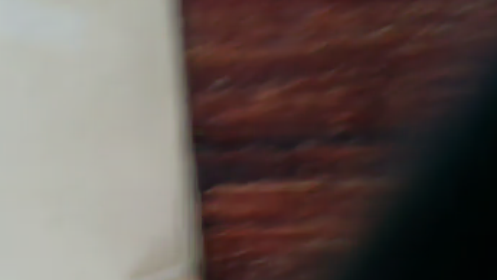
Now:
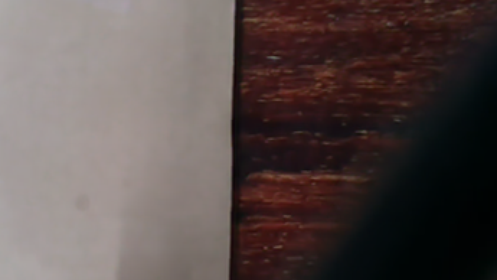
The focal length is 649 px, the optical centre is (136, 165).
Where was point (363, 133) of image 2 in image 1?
[306, 145]
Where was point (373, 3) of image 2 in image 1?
[303, 29]
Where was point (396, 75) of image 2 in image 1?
[333, 91]
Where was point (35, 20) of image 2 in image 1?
out of view
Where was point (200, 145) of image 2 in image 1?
[158, 167]
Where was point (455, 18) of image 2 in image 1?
[379, 36]
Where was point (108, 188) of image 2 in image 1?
[75, 214]
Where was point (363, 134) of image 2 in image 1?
[306, 146]
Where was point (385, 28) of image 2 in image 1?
[316, 50]
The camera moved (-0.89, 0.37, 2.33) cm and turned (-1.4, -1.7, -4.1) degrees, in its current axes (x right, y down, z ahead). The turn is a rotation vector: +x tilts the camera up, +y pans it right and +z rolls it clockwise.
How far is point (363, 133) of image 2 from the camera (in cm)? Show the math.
Same point in image 1: (306, 145)
Lens distortion: small
With the camera's turn undone = (306, 145) rotated by (1.4, 1.7, 4.1) degrees = (328, 142)
Disparity in x = 328 - 363 = -35 px
Pixels from centre = 328 - 136 = 192 px
Depth = (focal length * move right - pixels from centre * move ahead) / disparity = (649 * (-0.89) - 192 * 2.33) / (-35) = (-577.61 - 447.36) / (-35) = -1024.97 / (-35) = 29.3 cm
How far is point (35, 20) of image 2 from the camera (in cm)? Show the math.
Same point in image 1: out of view, so can't triangulate
Depth ~ 28.3 cm
